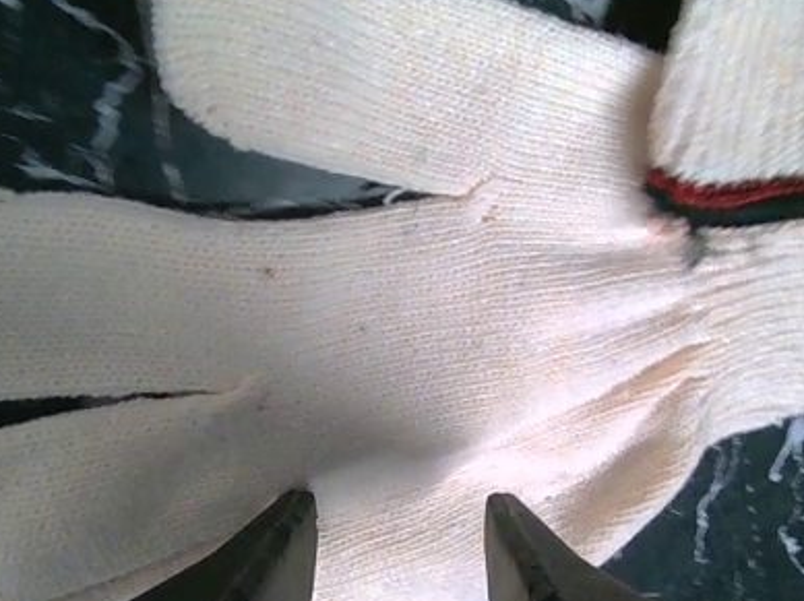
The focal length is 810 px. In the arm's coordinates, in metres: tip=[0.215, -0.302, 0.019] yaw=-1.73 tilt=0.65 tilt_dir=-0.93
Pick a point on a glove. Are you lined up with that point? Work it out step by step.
Glove: at (802, 75)
Spot straight below the gripper: (387, 500)
Gap right in the image ≈ 0.076 m
Gap up in the image ≈ 0.074 m
Image right, in the arm's axes = (cos(yaw), sin(yaw)) = (cos(-1.73), sin(-1.73)) = (-0.159, -0.987)
Image up, in the arm's axes = (-sin(yaw), cos(yaw)) = (0.987, -0.159)
Move = gap right × image right + gap up × image up = 0.076 × (-0.159, -0.987) + 0.074 × (0.987, -0.159) = (0.061, -0.087) m
New position = tip + move = (0.215, -0.302) + (0.061, -0.087) = (0.276, -0.389) m
Length of the move = √(0.061² + (-0.087)²) = 0.106 m
Lined up (within 0.02 m)? 0.106 ≥ 0.02, so no
